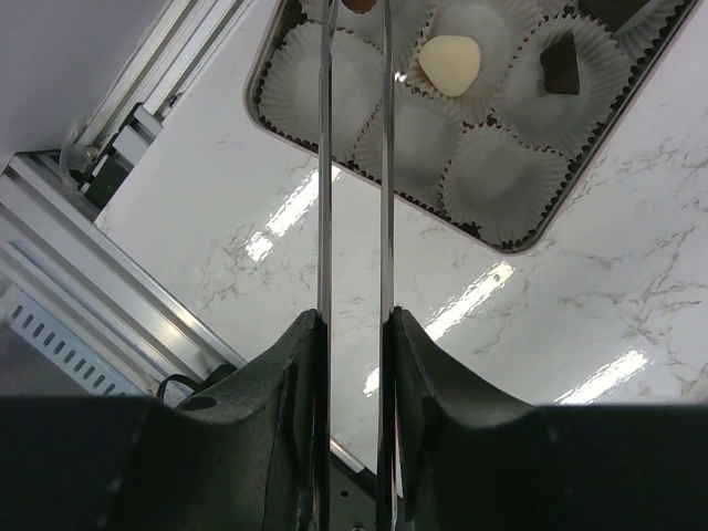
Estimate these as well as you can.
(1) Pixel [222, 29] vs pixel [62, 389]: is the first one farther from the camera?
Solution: no
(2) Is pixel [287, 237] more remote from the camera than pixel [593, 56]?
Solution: yes
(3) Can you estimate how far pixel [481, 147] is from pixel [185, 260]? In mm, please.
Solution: 226
